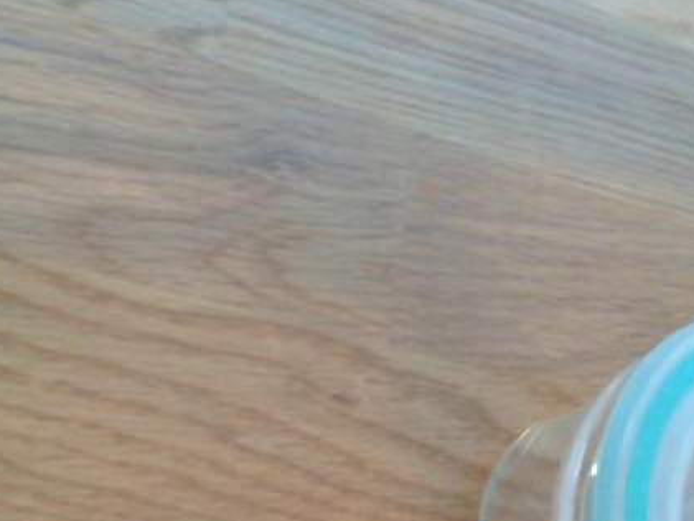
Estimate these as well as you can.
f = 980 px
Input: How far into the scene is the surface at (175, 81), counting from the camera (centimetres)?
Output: 20.6 centimeters
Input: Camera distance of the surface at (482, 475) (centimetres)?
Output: 22.1 centimeters
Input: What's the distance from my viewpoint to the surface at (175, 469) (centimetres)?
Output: 19.0 centimeters
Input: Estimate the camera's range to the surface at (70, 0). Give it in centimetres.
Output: 20.0 centimeters
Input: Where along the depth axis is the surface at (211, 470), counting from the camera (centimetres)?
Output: 19.3 centimeters
